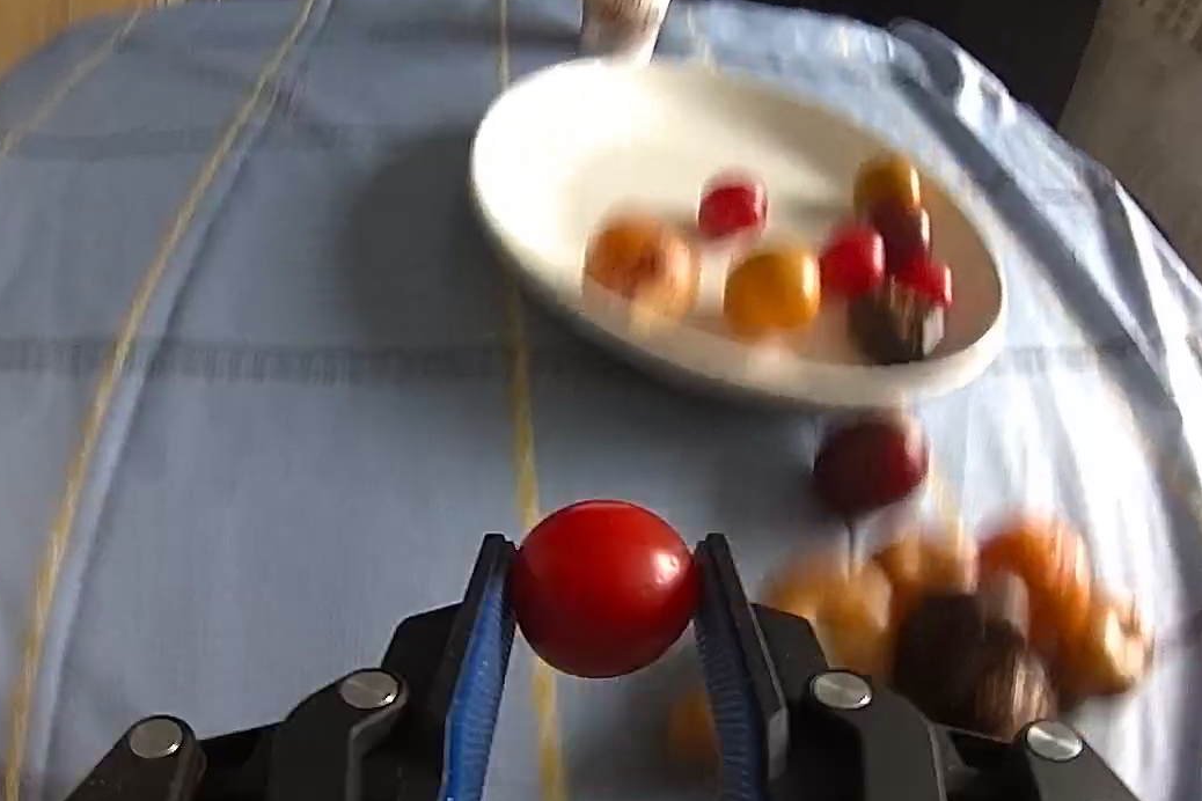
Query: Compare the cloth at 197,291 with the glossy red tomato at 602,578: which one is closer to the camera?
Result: the glossy red tomato
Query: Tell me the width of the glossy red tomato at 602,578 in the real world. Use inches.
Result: 1.2in
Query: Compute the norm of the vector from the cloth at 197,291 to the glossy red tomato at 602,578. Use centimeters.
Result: 23.7cm
